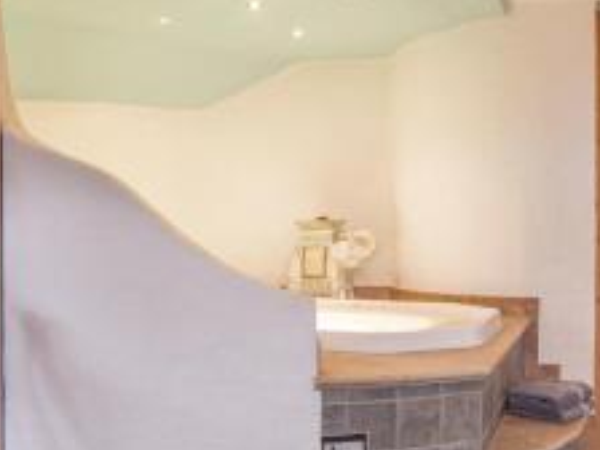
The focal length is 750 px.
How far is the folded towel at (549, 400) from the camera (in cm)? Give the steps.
Edge pixels: (505, 398), (593, 403)
Real span ~ 33.4 cm
Span in pixels = sqrt((593 - 505)**2 + (403 - 398)**2) = 88 px
Depth = focal length * real span / span in pixels = 750 * 33.4 / 88 = 284.7 cm
